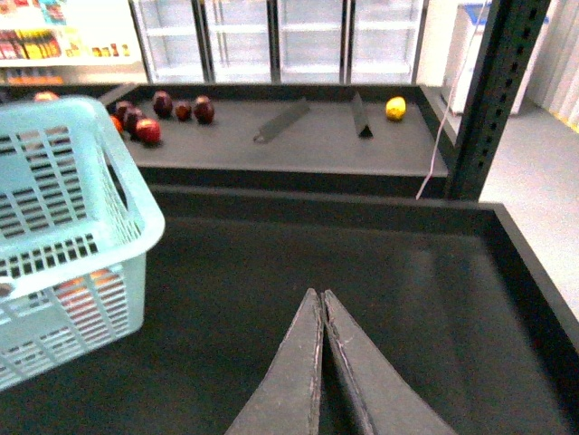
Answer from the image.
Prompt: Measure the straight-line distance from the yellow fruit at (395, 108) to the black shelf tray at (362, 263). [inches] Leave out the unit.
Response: 29.9

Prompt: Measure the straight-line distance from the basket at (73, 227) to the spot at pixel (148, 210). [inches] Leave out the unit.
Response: 10.8

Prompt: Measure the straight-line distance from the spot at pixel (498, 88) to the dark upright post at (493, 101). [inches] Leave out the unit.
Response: 0.8

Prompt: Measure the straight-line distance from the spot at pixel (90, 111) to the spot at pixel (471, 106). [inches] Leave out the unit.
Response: 24.4

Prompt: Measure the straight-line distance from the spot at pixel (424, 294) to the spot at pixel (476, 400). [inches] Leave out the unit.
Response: 7.4

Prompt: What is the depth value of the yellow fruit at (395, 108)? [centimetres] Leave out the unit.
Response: 123.6

